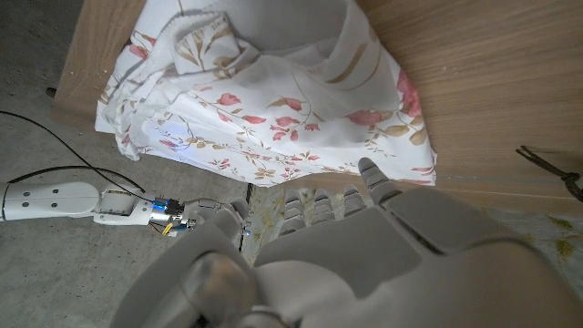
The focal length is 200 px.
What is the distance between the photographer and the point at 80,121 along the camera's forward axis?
1.983 ft

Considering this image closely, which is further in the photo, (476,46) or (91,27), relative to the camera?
(91,27)

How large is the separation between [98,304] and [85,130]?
0.570m

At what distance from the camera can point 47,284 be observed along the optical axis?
64.1cm

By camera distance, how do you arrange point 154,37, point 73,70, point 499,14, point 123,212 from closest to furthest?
point 499,14, point 154,37, point 73,70, point 123,212

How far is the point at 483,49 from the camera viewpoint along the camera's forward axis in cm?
14.7

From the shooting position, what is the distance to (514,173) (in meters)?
0.306

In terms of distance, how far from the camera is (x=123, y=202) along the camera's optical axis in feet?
1.517

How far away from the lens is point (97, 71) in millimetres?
298

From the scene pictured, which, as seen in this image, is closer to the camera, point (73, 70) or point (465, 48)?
point (465, 48)

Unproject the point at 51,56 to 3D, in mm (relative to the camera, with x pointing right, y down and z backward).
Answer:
(-772, -341, -665)

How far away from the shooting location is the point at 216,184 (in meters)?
1.067

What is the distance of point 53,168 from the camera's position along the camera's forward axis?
675 mm

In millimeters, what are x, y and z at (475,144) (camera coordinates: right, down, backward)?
(245, -31, -262)

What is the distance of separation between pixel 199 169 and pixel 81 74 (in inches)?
28.31

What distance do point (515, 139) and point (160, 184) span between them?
3.470 feet

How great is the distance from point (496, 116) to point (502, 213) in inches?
17.34
